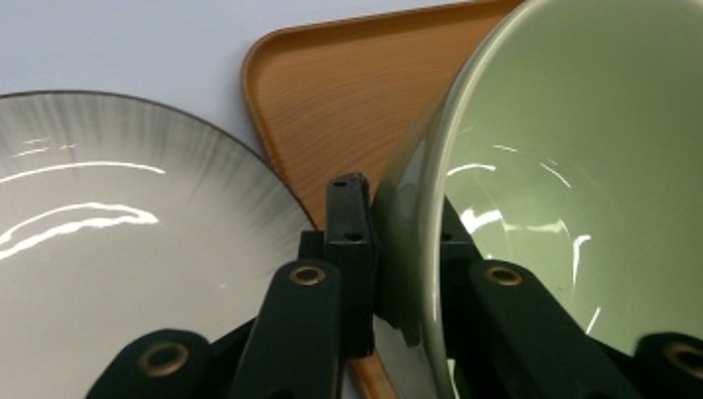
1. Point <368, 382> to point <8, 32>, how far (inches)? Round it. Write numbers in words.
nine inches
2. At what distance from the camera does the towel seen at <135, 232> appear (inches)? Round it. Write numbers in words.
not visible
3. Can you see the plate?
yep
